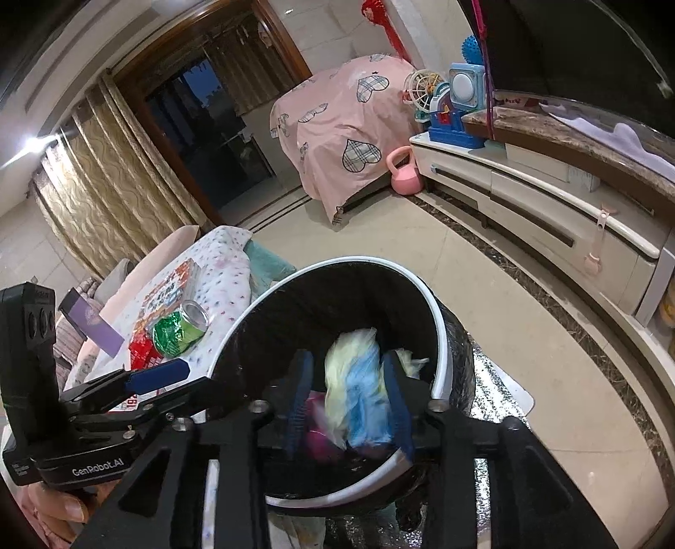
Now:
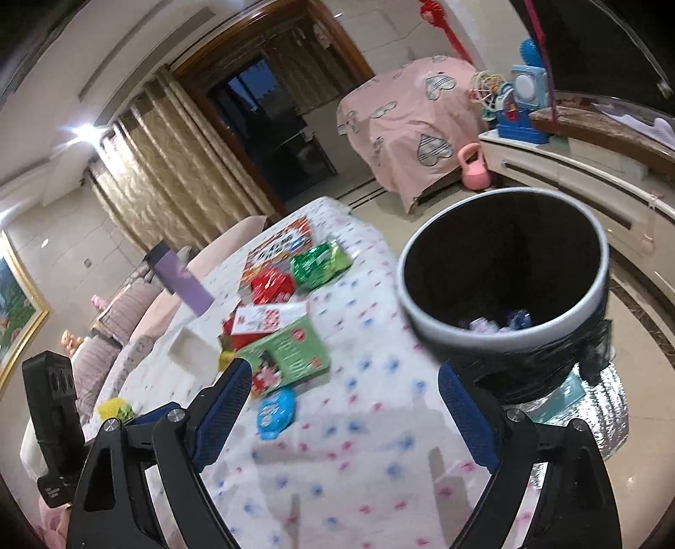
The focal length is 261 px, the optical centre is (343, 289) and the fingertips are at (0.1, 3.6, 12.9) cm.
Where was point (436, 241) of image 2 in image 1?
[271, 316]
